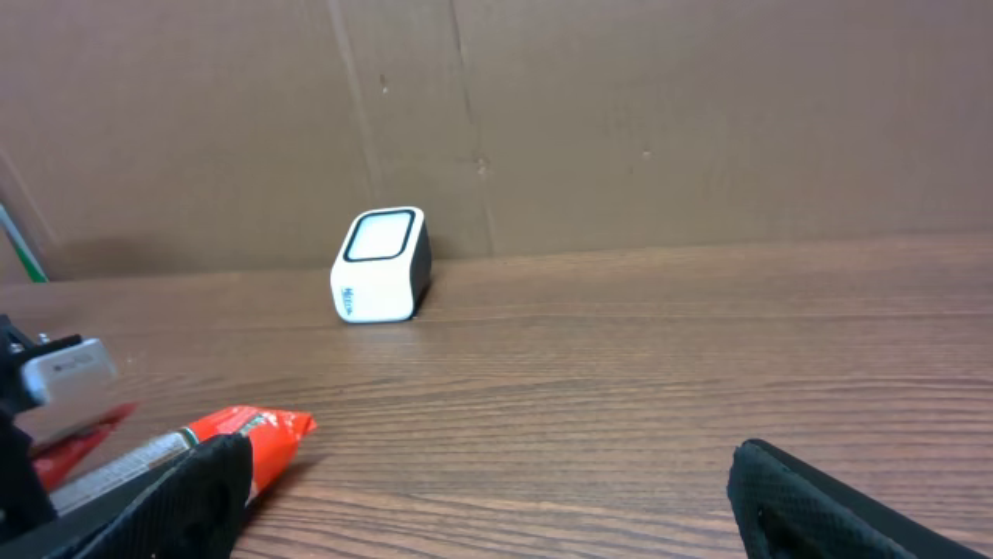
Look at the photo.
How far in front of the tool tip does the white barcode scanner seen at (380, 272) sit along the gripper's axis, ignoring sideways offset? Estimated 398mm.
Before grasping the white barcode scanner seen at (380, 272), does the gripper need to go left? yes
